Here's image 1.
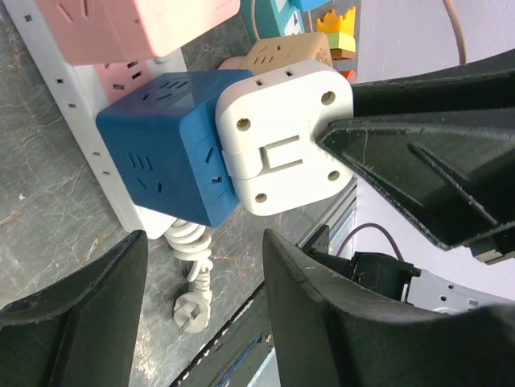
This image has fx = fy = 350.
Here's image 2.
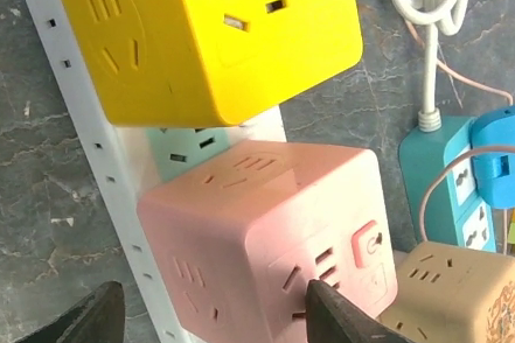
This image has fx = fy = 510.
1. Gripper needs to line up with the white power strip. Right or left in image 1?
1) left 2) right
1
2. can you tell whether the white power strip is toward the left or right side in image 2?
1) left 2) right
1
